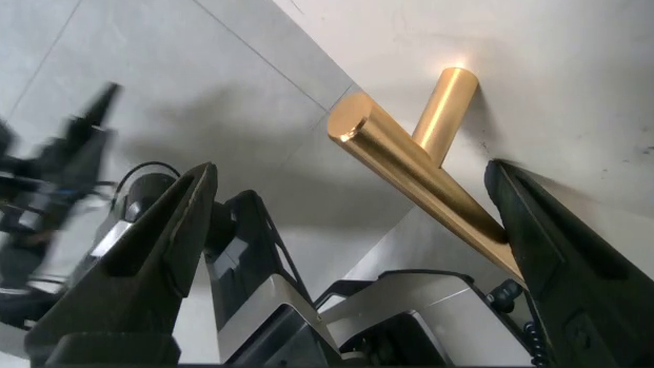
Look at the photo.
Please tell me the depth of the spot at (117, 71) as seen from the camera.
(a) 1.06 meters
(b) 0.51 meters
(b) 0.51 meters
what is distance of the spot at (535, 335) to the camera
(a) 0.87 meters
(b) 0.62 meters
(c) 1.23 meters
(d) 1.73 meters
(b) 0.62 meters
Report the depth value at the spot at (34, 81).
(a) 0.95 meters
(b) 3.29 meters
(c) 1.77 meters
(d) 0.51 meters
(d) 0.51 meters
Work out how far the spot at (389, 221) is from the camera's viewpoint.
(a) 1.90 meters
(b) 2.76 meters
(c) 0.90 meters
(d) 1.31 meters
(c) 0.90 meters
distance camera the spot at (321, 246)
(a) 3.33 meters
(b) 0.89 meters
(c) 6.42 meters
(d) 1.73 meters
(b) 0.89 meters
